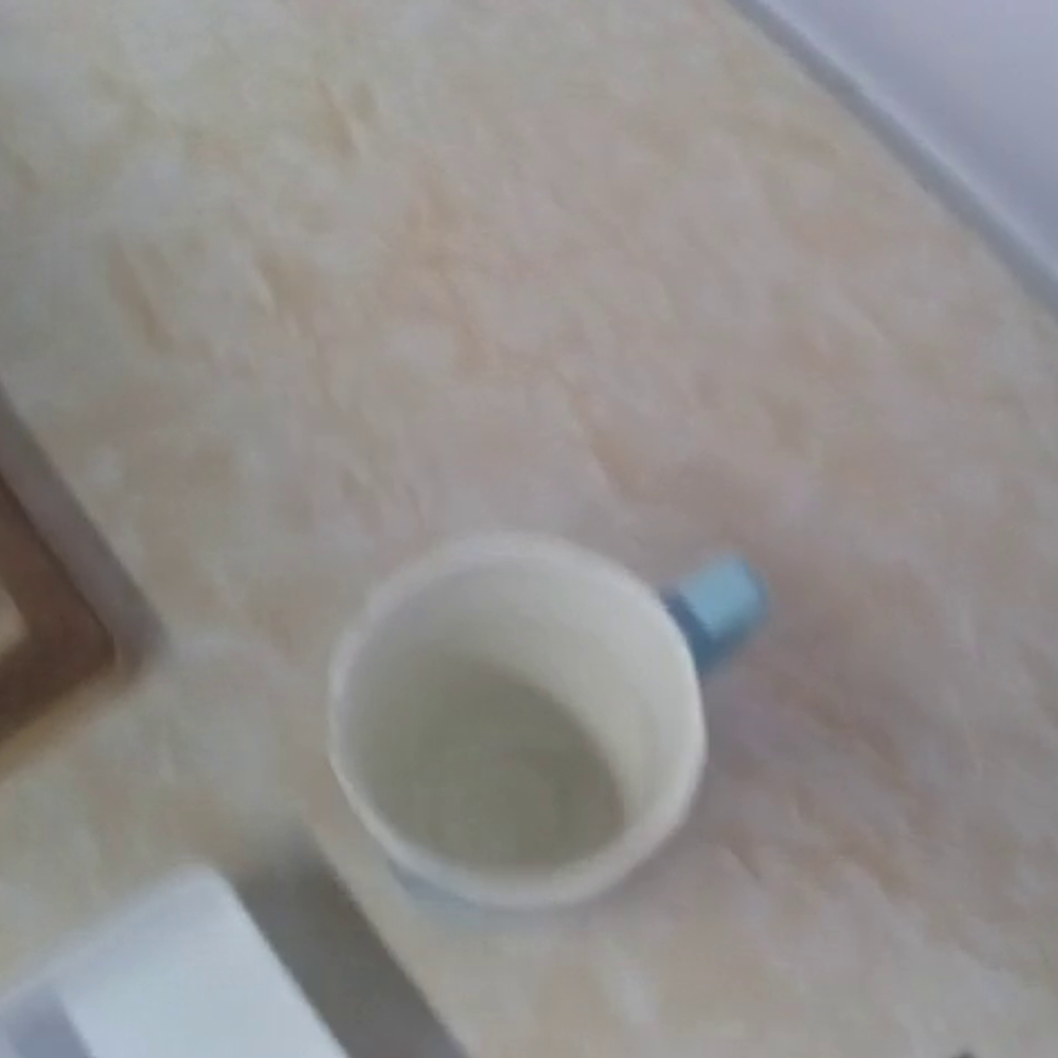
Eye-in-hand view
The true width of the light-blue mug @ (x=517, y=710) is 8.1 cm.
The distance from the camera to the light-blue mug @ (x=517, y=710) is 33.2 cm.
